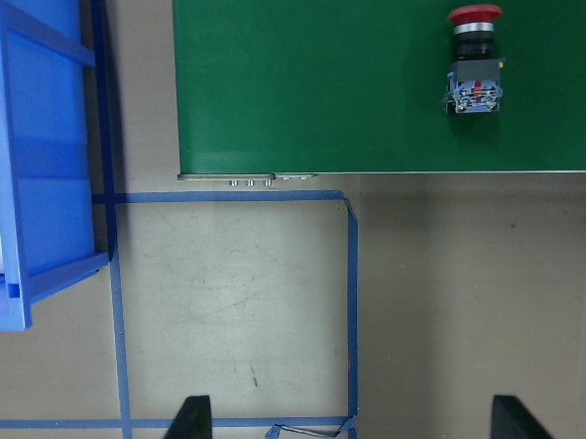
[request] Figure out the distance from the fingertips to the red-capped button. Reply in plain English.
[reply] That's about 12.5 inches.
